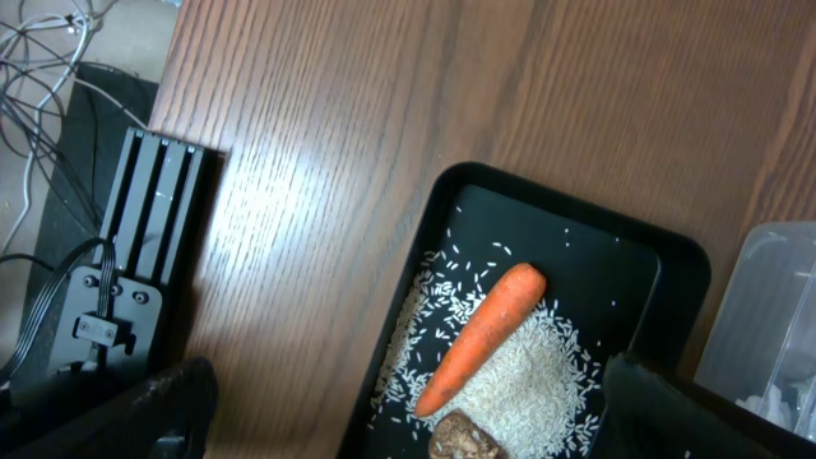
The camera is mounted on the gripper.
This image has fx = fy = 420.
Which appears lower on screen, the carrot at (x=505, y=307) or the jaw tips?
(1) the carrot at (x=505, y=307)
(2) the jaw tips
(2)

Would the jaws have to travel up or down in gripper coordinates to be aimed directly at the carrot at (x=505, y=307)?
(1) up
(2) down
(2)

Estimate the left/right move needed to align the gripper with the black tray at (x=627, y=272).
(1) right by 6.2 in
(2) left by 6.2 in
(1)

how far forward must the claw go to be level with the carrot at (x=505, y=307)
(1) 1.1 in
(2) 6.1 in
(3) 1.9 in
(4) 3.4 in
(2)

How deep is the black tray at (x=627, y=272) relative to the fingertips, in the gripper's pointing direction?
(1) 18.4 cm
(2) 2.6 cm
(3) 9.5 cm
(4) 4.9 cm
(1)

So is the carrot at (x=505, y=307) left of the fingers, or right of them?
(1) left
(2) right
(2)

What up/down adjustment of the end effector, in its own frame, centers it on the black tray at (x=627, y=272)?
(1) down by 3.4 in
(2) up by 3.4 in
(1)

